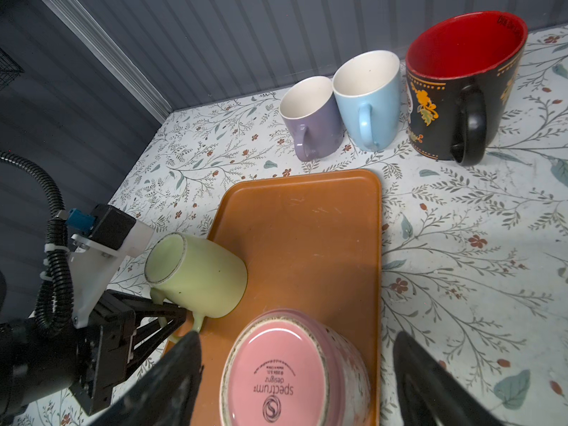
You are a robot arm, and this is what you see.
**what's the in-plane offset to the upside-down pink mug at pixel (282, 372) from the tool tip's line**
Shift 8 millimeters to the left and 67 millimeters down.

**Is the gripper going to be short of the upside-down pink mug at pixel (282, 372) even after moving 10 millimeters in the direction it points?**
Yes

**would 490 millimeters of forward travel leave the gripper short of the tray at pixel (301, 228)**
No

**Relative to my fingertips, how far to the side is the green mug at pixel (197, 272)?**
For the green mug at pixel (197, 272): 109 millimeters to the left.

**Quick one: lateral offset from the jaws to the tray at pixel (301, 228)?**
9 millimeters to the right or so.

**What is the forward (approach-axis) distance from the jaw tips to the green mug at pixel (197, 272)?**
Approx. 147 millimeters.

